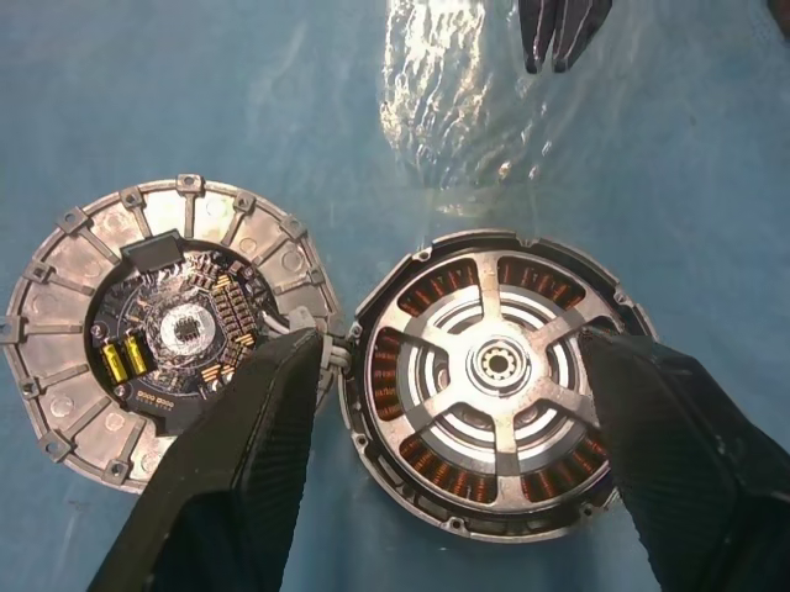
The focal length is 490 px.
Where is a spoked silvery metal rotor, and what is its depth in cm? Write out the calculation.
Location: (467, 397)
Opposite edges: (454, 531), (523, 243)
Apparent size = √((523 − 454)² + (531 − 243)²) = 296 px
True size ≈ 8.8 cm
Depth = focal length × true size ÷ apparent size = 490 × 8.8 ÷ 296 = 14.6 cm
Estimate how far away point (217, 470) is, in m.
0.06
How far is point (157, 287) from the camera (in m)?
0.14
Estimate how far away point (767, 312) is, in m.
0.18
